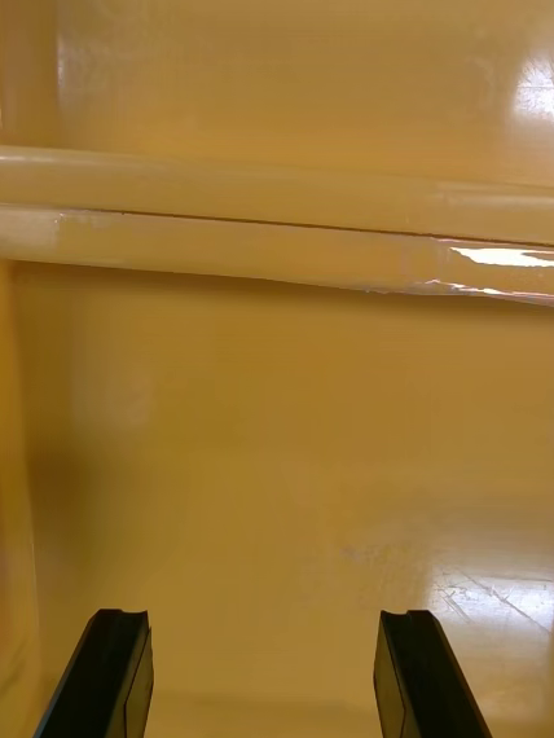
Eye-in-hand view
I'd like the distance from the camera to the spot at column 12, row 44.
Answer:
18.8 cm
So how far away from us is the spot at column 148, row 436 in this picture?
Answer:
22.9 cm
Please report the distance between the lens and the spot at column 224, row 729.
Answer:
27.5 cm
Which is at a greater distance from the camera, the spot at column 117, row 64 or the spot at column 515, row 412?
Answer:
the spot at column 515, row 412
I want to know how far the spot at column 128, row 585 is from the camera.
Answer:
25.1 cm
